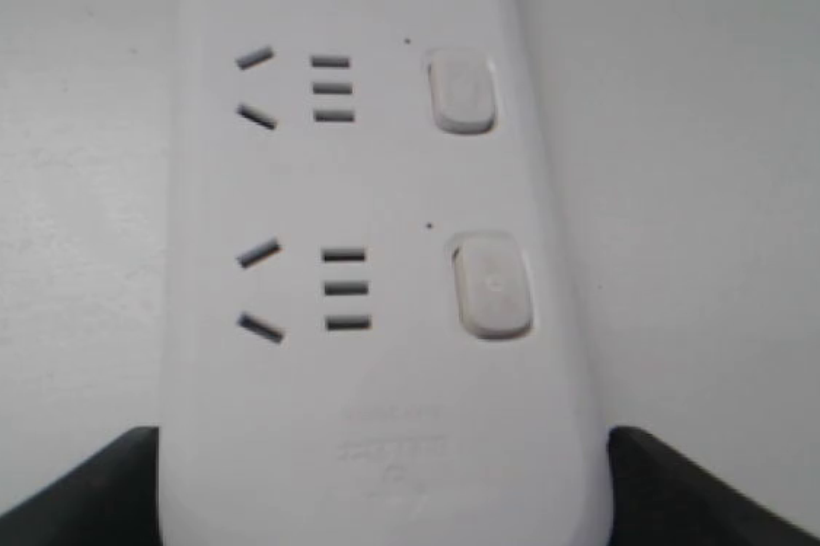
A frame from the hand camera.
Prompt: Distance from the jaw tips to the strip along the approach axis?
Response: 0.8 cm

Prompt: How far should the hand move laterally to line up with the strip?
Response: 0.3 cm to the left

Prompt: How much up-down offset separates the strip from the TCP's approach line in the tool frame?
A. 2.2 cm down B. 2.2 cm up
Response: B.

